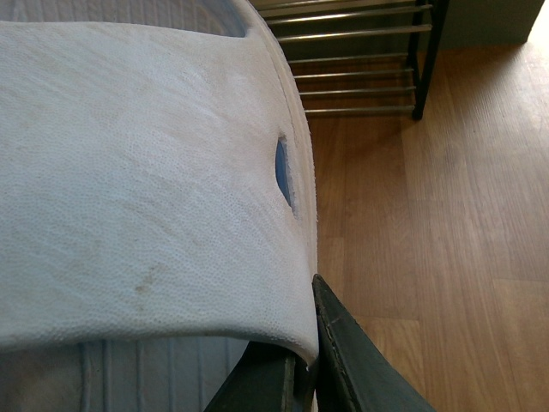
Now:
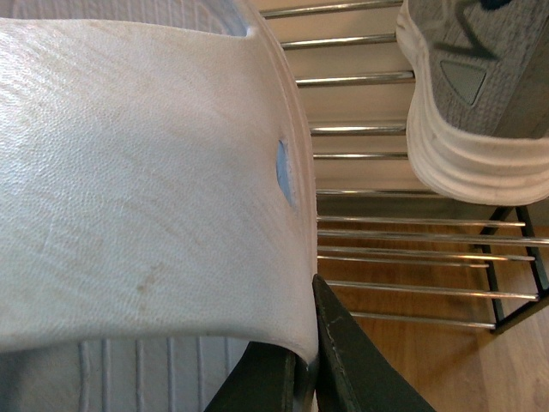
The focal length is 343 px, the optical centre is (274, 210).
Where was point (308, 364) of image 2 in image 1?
on the gripper
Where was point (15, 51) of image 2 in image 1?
moved
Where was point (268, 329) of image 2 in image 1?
moved
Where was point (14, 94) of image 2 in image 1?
moved
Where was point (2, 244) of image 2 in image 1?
moved
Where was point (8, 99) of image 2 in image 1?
moved
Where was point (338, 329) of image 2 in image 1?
on the gripper
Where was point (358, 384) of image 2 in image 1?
on the gripper
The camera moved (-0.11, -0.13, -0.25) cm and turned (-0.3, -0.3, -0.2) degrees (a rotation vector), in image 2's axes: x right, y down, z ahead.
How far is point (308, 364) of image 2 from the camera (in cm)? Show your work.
In image 1: it moves with the camera, so can't triangulate
Estimated depth ≈ 7.2 cm
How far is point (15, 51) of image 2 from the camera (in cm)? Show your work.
In image 1: it moved, so can't triangulate
Estimated depth ≈ 6.4 cm
